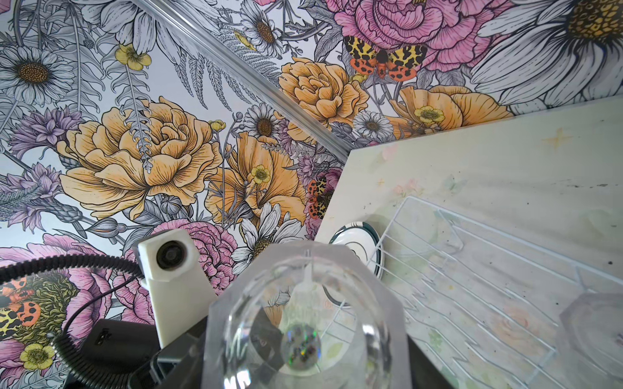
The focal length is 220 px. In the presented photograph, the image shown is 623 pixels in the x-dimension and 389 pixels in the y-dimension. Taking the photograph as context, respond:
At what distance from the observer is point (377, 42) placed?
40.9 centimetres

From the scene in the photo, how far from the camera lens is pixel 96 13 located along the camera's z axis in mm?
506

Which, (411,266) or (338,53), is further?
(338,53)

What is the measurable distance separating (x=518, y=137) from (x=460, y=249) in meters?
0.21

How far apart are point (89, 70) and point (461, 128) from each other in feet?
2.80

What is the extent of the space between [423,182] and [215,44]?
0.65 meters

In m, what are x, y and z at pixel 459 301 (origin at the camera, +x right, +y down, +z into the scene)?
(0.250, 0.145, 0.352)

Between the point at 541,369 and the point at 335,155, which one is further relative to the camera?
the point at 335,155

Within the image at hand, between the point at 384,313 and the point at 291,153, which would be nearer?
the point at 384,313

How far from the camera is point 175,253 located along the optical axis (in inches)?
6.65

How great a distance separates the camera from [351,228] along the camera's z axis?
0.57 meters

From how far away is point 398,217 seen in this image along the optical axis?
1.687 ft

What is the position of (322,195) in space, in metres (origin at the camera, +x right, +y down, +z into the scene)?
(0.065, -0.036, 0.838)

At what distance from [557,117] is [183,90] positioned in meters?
0.79

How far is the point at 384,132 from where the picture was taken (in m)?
0.65

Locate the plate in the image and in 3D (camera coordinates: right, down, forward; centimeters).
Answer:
(357,241), at (13.1, 8.3, 54.9)

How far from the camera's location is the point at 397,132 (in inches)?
24.71

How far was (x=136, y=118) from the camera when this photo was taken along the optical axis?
1.820ft
